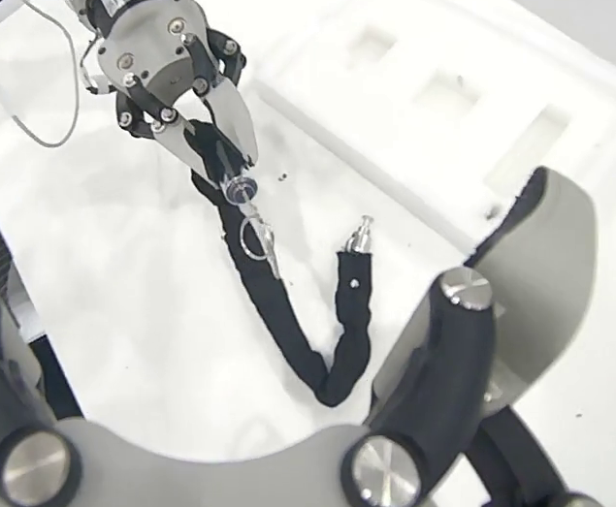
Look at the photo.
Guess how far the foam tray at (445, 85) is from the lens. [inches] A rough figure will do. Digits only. 18
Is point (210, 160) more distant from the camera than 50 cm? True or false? false
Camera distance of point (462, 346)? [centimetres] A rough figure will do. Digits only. 8
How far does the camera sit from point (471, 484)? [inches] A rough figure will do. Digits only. 16
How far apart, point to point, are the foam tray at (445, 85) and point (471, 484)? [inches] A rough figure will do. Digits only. 13
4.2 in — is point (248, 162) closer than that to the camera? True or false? false
